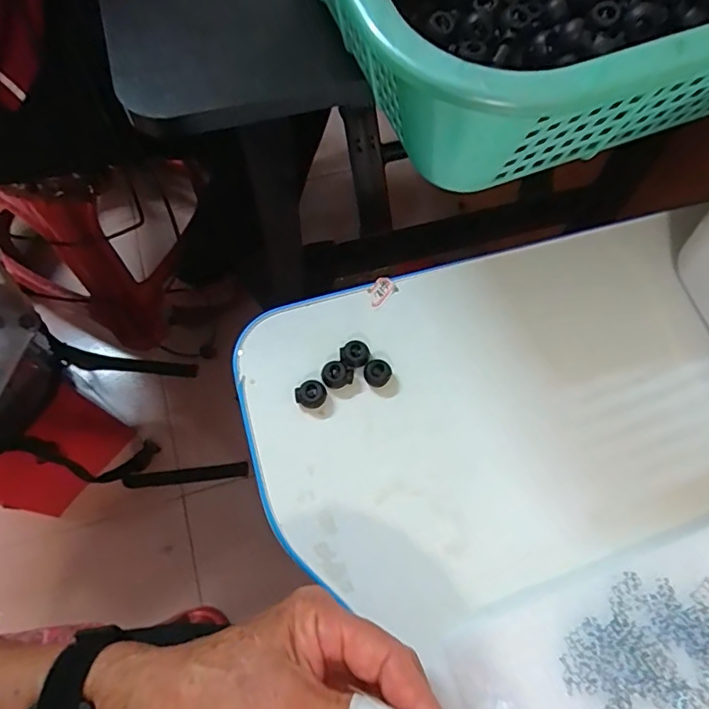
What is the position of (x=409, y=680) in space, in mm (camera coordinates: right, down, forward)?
(24, 142, 238)

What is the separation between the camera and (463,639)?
0.30 metres

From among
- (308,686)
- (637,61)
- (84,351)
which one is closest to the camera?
(637,61)

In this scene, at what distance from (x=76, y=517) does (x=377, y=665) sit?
0.88 meters

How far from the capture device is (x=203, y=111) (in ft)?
1.02

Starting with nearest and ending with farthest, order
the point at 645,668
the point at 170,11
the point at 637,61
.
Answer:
the point at 637,61 < the point at 645,668 < the point at 170,11

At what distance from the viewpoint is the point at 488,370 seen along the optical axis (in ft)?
1.20

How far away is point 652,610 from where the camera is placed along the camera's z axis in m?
0.30

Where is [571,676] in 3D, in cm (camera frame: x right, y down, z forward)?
(11.4, 16.9, 28.8)

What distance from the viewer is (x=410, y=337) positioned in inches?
14.64

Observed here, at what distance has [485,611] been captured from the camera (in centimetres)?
30.6

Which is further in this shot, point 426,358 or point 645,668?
point 426,358

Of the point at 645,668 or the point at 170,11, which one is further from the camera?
the point at 170,11

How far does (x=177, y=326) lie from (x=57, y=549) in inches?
17.26

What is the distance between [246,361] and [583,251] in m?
0.25

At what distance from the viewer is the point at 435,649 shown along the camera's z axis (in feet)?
0.98

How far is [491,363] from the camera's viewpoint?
368 millimetres

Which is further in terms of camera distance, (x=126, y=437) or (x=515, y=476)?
(x=126, y=437)

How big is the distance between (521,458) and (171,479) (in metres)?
0.78

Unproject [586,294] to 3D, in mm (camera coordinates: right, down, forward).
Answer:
(164, -43, 387)

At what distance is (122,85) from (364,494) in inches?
11.08

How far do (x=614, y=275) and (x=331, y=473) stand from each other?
24.4 cm

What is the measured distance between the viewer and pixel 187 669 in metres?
0.24
